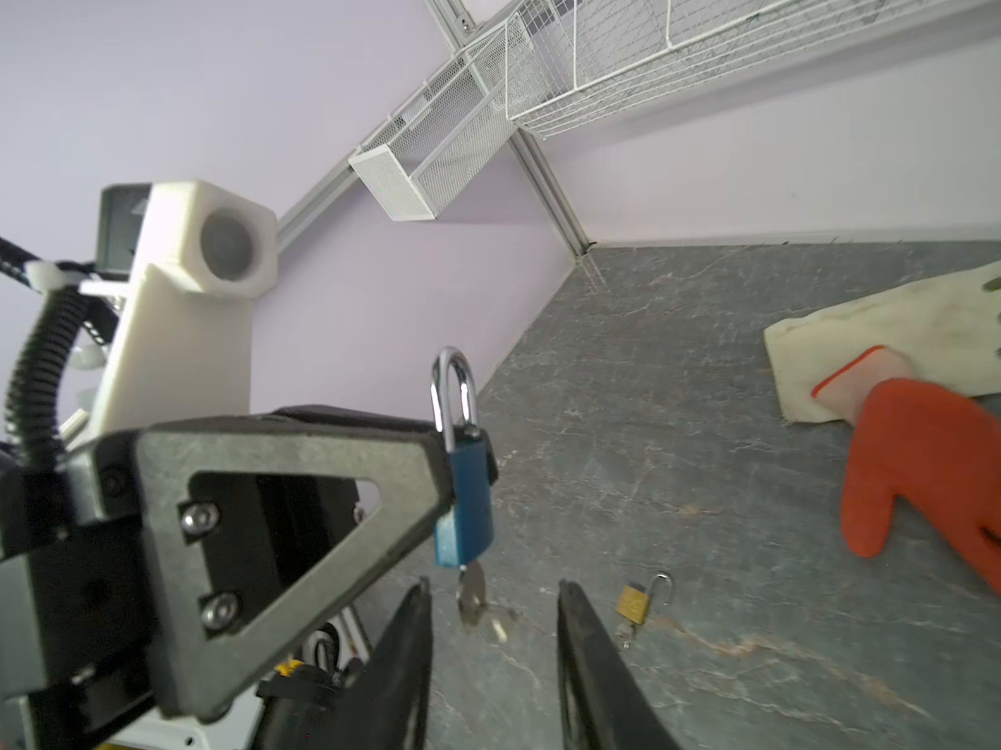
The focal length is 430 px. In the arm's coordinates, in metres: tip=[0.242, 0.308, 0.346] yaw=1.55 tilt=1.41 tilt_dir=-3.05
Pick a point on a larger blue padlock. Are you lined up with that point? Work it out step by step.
Larger blue padlock: pixel (467, 525)
Spot straight below the gripper: below the image
Offset right in the image ≈ 0.000 m
Offset up in the image ≈ 0.015 m
Image right, in the arm's axes = (cos(yaw), sin(yaw)) = (cos(1.55), sin(1.55)) = (0.021, 1.000)
Image up, in the arm's axes = (-sin(yaw), cos(yaw)) = (-1.000, 0.021)
Move = offset right × image right + offset up × image up = 0.000 × (0.021, 1.000) + 0.015 × (-1.000, 0.021) = (-0.015, 0.000) m
Goal = tip + move = (0.242, 0.308) + (-0.015, 0.000) = (0.227, 0.308) m
Distance to move = √((-0.015)² + 0.000²) = 0.015 m
Lined up (within 0.02 m)? 0.015 < 0.02, so yes
